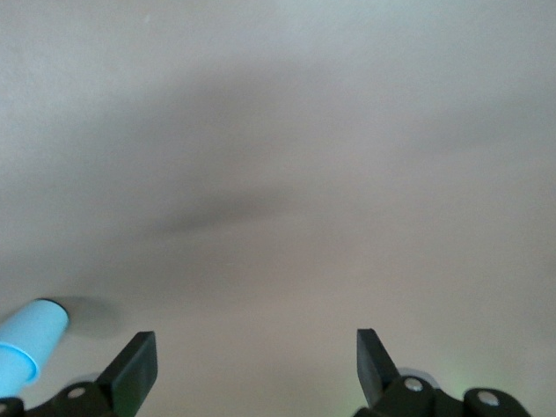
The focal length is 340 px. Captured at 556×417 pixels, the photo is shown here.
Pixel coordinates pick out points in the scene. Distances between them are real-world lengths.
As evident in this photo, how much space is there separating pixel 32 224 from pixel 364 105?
16.04 inches

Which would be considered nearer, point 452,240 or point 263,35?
point 263,35

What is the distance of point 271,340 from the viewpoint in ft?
1.604

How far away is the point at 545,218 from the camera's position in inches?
15.33

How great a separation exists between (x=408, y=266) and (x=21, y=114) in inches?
18.37

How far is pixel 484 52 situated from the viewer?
31.3 cm

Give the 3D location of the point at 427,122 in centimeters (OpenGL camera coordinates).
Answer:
(15.2, 8.7, -34.3)

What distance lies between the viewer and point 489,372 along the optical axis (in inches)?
20.09

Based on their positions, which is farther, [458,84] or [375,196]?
[375,196]

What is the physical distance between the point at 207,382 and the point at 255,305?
0.179 metres

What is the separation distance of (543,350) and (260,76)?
0.546m

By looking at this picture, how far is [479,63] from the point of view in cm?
31.7

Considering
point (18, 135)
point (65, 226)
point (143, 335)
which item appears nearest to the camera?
point (143, 335)

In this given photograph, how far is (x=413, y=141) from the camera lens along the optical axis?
0.352 metres

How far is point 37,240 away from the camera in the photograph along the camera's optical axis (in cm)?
42.0

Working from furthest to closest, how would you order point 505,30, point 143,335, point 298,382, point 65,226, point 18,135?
point 298,382 > point 65,226 > point 18,135 > point 505,30 > point 143,335

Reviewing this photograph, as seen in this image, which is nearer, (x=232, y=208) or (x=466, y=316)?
(x=232, y=208)

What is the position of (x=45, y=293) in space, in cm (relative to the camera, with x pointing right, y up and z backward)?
(-31.4, -11.5, -45.7)

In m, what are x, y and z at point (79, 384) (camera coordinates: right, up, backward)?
(-0.062, -0.055, -0.105)

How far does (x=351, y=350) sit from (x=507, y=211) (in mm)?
279

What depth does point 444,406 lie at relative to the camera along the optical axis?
0.100 meters

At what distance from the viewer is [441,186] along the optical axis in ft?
1.230

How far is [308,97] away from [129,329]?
1.316 feet
